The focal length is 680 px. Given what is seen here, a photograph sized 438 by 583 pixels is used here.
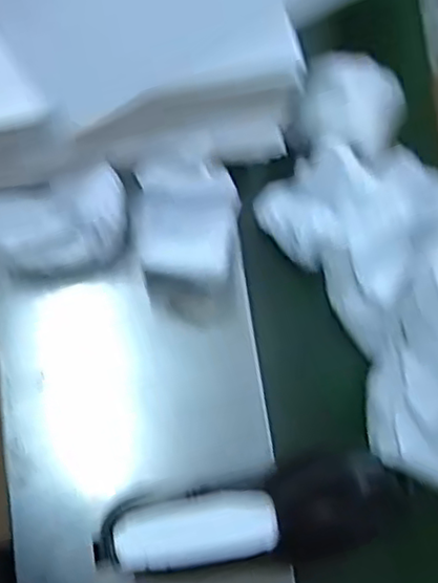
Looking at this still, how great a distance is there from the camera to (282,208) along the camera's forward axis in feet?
2.074

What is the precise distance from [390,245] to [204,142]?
181 millimetres

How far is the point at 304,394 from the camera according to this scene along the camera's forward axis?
0.666 metres

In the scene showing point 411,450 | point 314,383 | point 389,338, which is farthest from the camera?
point 314,383

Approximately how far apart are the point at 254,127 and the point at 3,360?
300 millimetres

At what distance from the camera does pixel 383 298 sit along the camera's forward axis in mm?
592

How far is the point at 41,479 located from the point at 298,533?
0.219 metres

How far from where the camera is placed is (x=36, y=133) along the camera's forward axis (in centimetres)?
55.6

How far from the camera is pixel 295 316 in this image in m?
0.688

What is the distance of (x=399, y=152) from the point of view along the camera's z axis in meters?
0.673

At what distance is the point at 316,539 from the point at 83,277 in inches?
11.76

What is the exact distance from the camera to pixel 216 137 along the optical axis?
60.6 centimetres

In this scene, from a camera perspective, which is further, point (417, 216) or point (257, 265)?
point (257, 265)

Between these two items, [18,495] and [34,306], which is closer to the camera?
[18,495]

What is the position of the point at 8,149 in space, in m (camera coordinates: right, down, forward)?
(-0.179, -0.121, 0.569)

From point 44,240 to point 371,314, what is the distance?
285mm

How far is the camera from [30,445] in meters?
0.577

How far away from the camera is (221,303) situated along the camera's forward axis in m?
0.633

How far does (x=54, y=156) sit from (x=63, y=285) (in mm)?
116

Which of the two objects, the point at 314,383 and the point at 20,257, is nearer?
the point at 20,257

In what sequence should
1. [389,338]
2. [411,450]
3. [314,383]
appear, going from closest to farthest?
[411,450], [389,338], [314,383]

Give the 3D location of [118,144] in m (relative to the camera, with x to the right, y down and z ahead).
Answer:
(-0.088, -0.127, 0.589)

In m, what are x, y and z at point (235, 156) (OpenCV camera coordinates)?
(0.013, -0.121, 0.627)
